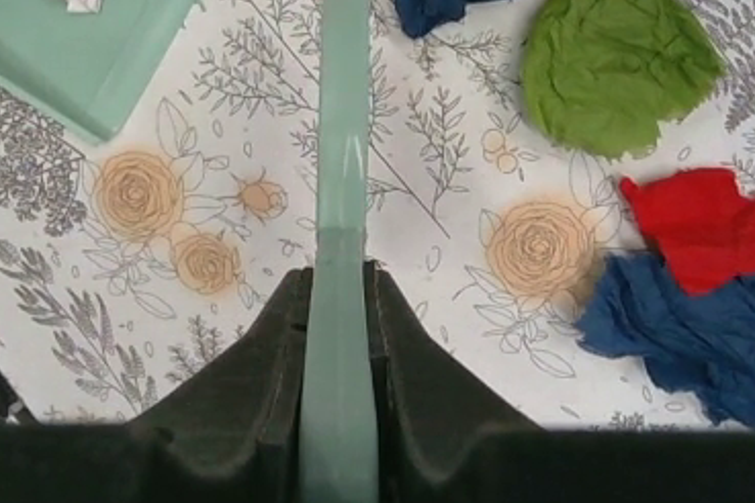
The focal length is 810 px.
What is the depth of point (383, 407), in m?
0.093
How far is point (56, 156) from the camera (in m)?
0.352
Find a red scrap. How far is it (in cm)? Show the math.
Position in the image: (713, 234)
Edge pixels: (696, 170), (747, 273)
Size in the image = √((747 − 696)² + (273 − 170)²) = 115 px
True size ≈ 4.3 cm
Distance from the camera = focal length × true size ÷ size in the image = 810 × 4.3 ÷ 115 = 30.3 cm
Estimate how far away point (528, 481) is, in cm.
3.6
